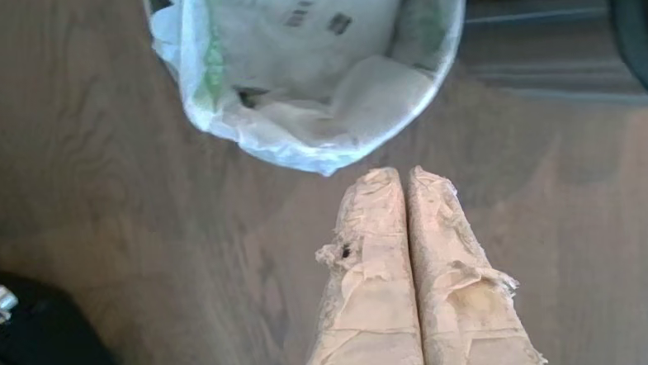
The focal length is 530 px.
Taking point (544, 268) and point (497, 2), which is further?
point (544, 268)

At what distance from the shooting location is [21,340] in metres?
0.49

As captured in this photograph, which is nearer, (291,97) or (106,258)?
(291,97)

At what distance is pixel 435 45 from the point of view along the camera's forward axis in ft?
1.31

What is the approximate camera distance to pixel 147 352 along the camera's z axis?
744mm

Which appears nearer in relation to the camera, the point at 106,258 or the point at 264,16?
the point at 264,16

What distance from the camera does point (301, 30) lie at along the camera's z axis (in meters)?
0.45

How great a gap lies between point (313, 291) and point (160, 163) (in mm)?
269

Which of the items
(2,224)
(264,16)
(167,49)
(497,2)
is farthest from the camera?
(2,224)

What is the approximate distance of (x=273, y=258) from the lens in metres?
0.73

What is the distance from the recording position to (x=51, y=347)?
1.748 feet

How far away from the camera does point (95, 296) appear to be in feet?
2.33

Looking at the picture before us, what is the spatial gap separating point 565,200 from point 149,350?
61.5 cm

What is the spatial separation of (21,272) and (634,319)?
872mm

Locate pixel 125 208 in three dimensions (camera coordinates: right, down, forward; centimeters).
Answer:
(-24.9, 3.4, 68.2)

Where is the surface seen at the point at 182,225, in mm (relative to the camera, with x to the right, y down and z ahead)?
(-184, 57, 700)

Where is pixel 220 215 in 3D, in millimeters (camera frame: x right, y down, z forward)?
(-135, 44, 704)

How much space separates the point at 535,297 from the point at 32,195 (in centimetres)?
68.3

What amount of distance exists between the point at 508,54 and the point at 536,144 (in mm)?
179

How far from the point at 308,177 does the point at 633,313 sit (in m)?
0.54

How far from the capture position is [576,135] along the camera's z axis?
0.69m

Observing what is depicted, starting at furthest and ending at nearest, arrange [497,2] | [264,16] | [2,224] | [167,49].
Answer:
1. [2,224]
2. [497,2]
3. [264,16]
4. [167,49]

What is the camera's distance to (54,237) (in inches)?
26.77
